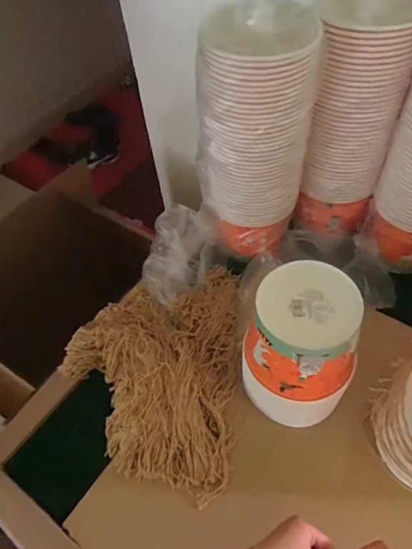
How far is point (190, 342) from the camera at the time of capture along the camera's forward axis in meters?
0.698

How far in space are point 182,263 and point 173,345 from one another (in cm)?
19.1

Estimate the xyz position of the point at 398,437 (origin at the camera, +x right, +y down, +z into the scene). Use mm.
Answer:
(264, 224, 548)

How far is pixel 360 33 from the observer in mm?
557

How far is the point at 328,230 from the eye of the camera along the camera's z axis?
2.716 feet

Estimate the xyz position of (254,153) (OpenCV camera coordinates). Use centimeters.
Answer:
(7.2, -17.9, 61.5)

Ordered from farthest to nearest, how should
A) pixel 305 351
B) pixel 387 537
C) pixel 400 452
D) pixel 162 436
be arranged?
pixel 387 537, pixel 162 436, pixel 400 452, pixel 305 351

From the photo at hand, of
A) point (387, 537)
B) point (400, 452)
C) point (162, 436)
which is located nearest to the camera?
point (400, 452)

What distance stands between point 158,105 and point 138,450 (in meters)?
1.004

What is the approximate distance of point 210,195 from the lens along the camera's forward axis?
0.729 meters

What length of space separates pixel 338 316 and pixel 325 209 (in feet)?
1.171

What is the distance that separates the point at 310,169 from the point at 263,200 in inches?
3.82

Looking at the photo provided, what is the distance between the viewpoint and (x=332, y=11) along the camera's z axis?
1.917 feet

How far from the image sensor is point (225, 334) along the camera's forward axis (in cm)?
72.4

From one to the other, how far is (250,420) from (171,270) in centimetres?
33.7

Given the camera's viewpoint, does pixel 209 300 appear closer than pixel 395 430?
No

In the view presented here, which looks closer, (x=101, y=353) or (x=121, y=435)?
(x=121, y=435)

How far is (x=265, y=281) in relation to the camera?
0.523 metres

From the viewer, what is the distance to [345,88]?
59.6 cm

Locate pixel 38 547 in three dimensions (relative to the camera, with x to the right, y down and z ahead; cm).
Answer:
(-28.1, 45.8, 66.2)

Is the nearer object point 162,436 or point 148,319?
point 162,436

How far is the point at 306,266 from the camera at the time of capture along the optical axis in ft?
1.714

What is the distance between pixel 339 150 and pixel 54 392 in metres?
0.635
